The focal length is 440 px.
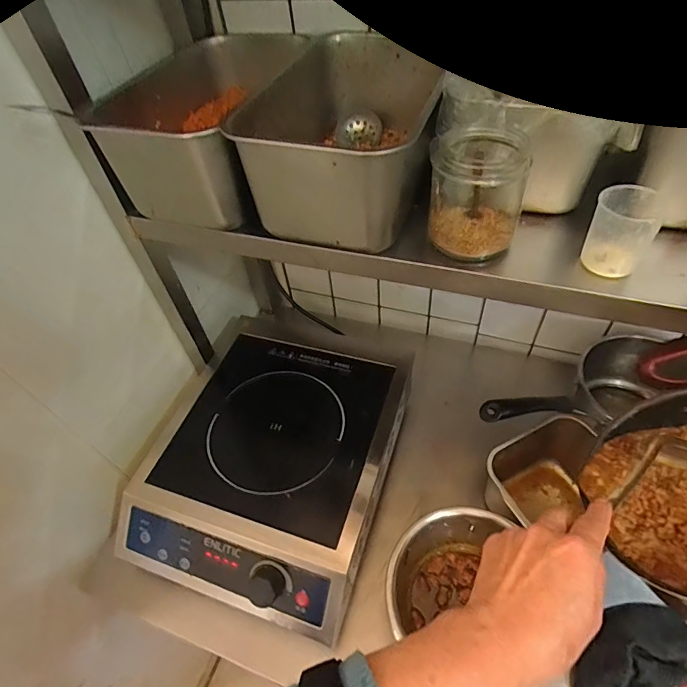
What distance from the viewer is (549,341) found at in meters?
0.789

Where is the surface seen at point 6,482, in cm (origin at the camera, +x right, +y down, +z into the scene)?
(-41.0, 16.9, 53.1)

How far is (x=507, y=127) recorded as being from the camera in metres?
0.396

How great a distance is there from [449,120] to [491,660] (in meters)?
0.427

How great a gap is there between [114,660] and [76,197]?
0.707 m

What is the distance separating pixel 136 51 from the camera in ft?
1.714

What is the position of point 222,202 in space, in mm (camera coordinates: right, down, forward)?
(-128, -149, 462)

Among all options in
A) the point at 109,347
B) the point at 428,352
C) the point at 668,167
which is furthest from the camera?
the point at 428,352

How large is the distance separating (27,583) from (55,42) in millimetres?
610

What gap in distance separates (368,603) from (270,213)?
0.507 m

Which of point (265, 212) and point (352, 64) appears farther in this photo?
point (352, 64)

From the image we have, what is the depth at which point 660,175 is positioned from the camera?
0.400m

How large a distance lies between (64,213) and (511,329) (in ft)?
2.299

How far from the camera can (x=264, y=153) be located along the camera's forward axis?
37.0 centimetres

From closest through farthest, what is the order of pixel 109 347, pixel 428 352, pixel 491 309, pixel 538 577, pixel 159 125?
pixel 538 577, pixel 159 125, pixel 109 347, pixel 491 309, pixel 428 352

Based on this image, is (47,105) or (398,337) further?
(398,337)

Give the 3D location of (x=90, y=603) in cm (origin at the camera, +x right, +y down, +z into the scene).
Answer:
(-36.8, 37.7, 63.6)

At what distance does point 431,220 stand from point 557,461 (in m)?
0.466

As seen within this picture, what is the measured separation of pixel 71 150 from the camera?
479 millimetres

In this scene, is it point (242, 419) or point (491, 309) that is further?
point (491, 309)

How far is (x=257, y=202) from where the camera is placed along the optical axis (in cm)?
43.6

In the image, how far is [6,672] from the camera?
0.545 metres

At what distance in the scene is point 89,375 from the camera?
1.951 ft
